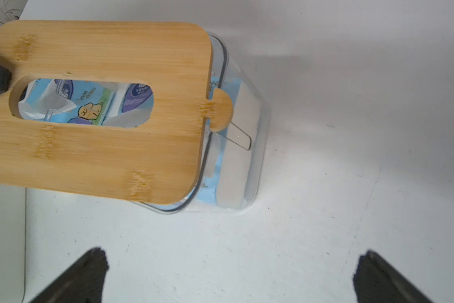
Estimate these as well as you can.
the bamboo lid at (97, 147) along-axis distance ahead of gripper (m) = 0.077
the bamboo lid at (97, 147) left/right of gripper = left
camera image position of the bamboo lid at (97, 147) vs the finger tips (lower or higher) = higher
